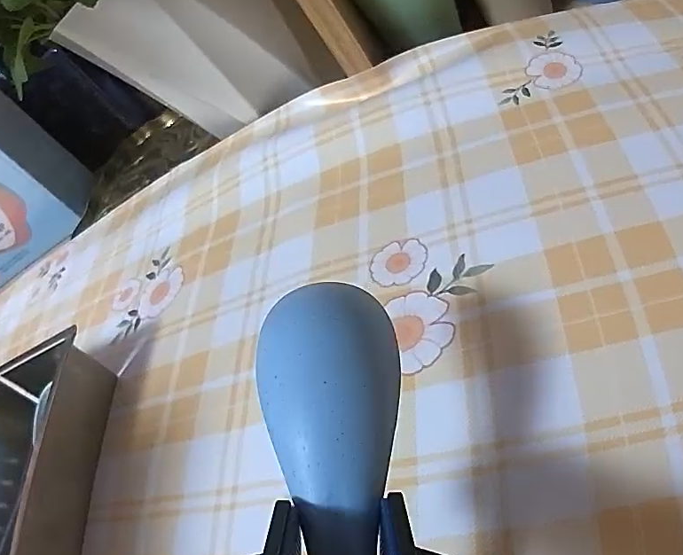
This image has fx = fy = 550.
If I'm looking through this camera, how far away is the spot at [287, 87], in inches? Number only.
14.8

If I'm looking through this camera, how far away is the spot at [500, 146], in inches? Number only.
10.0

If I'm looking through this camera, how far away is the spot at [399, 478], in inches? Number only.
6.8

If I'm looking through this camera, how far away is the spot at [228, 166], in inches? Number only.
14.2

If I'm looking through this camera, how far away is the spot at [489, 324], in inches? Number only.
7.6

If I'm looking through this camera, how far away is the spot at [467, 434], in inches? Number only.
6.7

